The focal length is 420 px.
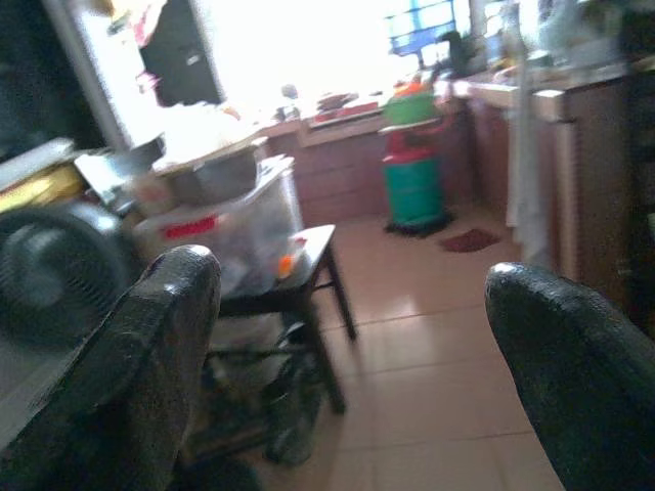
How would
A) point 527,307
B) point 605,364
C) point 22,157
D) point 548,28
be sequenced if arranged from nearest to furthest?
point 605,364 < point 527,307 < point 22,157 < point 548,28

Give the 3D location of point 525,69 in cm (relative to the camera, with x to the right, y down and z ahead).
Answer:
(54.4, -49.5, 113.9)

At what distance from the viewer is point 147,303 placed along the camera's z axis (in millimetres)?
69

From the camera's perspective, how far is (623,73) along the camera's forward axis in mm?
911

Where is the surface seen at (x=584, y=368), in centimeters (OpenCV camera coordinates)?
(4.1, 2.0, 6.7)

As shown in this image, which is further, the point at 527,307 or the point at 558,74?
the point at 558,74

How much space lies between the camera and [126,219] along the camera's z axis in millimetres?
958

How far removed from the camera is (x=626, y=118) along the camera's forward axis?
94.2cm

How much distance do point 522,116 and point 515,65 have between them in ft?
0.463

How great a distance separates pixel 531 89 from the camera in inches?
44.87

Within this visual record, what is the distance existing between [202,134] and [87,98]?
38.2cm

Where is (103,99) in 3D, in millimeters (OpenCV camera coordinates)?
(-567, -372, 1036)

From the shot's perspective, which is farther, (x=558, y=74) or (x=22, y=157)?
(x=558, y=74)

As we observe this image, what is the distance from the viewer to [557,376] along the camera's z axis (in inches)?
2.92

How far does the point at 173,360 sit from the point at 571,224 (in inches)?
49.69

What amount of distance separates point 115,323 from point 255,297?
869mm

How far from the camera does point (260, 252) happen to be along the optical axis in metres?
0.918

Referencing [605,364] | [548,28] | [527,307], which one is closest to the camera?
[605,364]

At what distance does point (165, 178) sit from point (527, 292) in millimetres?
922

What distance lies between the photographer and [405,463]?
962mm

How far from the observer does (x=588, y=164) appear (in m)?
1.010

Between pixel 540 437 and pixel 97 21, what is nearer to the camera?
pixel 540 437

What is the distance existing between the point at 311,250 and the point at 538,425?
3.222ft
